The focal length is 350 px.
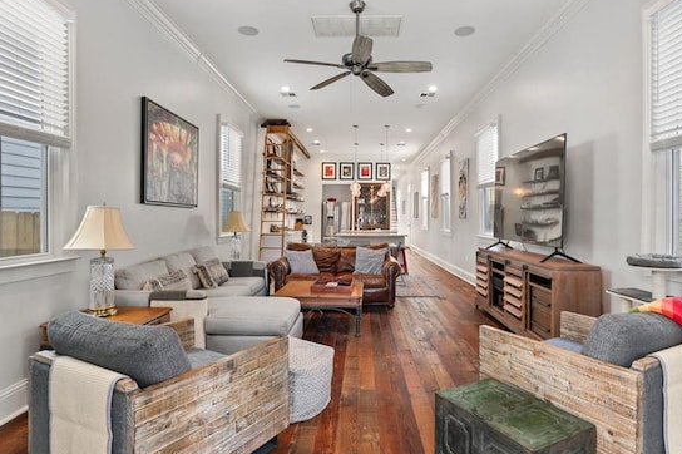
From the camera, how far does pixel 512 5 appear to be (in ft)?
10.8

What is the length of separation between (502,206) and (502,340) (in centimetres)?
274

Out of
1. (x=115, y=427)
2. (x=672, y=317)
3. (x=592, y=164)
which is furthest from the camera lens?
(x=592, y=164)

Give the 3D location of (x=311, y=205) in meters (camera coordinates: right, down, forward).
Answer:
(-0.90, -0.69, 11.25)

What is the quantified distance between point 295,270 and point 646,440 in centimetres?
417

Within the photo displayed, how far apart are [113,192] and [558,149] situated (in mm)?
3937

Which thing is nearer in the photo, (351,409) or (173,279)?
(351,409)

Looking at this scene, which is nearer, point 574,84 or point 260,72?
point 574,84

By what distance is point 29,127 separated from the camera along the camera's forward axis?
2375 millimetres

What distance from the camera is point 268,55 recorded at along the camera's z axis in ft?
15.0

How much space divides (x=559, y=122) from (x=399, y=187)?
10.6 meters

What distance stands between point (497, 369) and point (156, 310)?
234cm

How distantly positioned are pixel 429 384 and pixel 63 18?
3.73 meters

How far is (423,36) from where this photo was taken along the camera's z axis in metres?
3.92

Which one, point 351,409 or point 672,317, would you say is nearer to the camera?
point 672,317

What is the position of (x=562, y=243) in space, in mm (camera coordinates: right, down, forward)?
(1972, 151, 3043)

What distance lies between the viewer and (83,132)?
282 cm

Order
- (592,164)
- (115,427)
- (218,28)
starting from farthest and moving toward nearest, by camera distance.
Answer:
1. (218,28)
2. (592,164)
3. (115,427)

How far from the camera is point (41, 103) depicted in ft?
8.14

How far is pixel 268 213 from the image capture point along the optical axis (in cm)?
767

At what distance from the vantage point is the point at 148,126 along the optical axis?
11.9 feet

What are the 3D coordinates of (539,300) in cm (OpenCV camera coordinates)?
(176, 65, 304)

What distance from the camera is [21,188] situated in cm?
244
